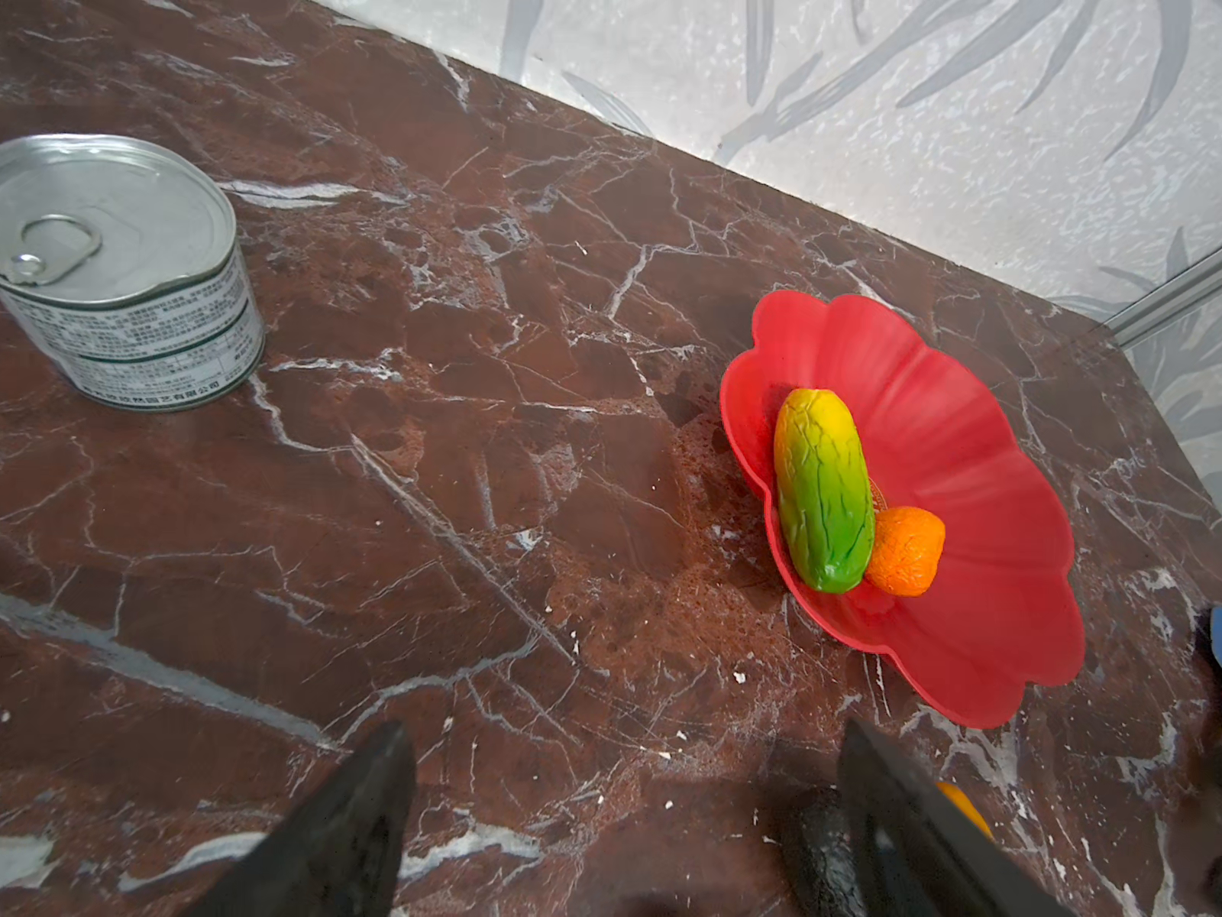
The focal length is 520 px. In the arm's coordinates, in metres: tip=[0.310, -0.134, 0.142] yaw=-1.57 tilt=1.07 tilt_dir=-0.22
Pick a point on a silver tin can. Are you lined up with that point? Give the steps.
Silver tin can: at (90, 224)
Going straight down, the gripper lands at: (488, 780)
Offset right in the image ≈ -0.169 m
Offset up in the image ≈ 0.153 m
Image right, in the arm's axes = (cos(yaw), sin(yaw)) = (cos(-1.57), sin(-1.57)) = (0.001, -1.000)
Image up, in the arm's axes = (-sin(yaw), cos(yaw)) = (1.000, 0.001)
Move = offset right × image right + offset up × image up = -0.169 × (0.001, -1.000) + 0.153 × (1.000, 0.001) = (0.153, 0.169) m
New position = tip + move = (0.310, -0.134) + (0.153, 0.169) = (0.463, 0.035) m
Distance to move = √(0.153² + 0.169²) = 0.228 m
Lined up (within 0.02 m)? 0.228 ≥ 0.02, so no
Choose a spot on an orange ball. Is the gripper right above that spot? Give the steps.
Orange ball: at (910, 529)
Going straight down, the gripper lands at: (488, 780)
Offset right in the image ≈ 0.206 m
Offset up in the image ≈ 0.112 m
Image right, in the arm's axes = (cos(yaw), sin(yaw)) = (cos(-1.57), sin(-1.57)) = (0.001, -1.000)
Image up, in the arm's axes = (-sin(yaw), cos(yaw)) = (1.000, 0.001)
Move = offset right × image right + offset up × image up = 0.206 × (0.001, -1.000) + 0.112 × (1.000, 0.001) = (0.112, -0.206) m
New position = tip + move = (0.310, -0.134) + (0.112, -0.206) = (0.422, -0.340) m
Distance to move = √(0.112² + (-0.206)²) = 0.234 m
Lined up (within 0.02 m)? 0.234 ≥ 0.02, so no
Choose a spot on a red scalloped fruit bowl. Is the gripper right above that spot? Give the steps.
Red scalloped fruit bowl: at (987, 635)
Going straight down, the gripper lands at: (488, 780)
Offset right in the image ≈ 0.267 m
Offset up in the image ≈ 0.068 m
Image right, in the arm's axes = (cos(yaw), sin(yaw)) = (cos(-1.57), sin(-1.57)) = (0.001, -1.000)
Image up, in the arm's axes = (-sin(yaw), cos(yaw)) = (1.000, 0.001)
Move = offset right × image right + offset up × image up = 0.267 × (0.001, -1.000) + 0.068 × (1.000, 0.001) = (0.068, -0.267) m
New position = tip + move = (0.310, -0.134) + (0.068, -0.267) = (0.378, -0.401) m
Distance to move = √(0.068² + (-0.267)²) = 0.276 m
Lined up (within 0.02 m)? 0.276 ≥ 0.02, so no
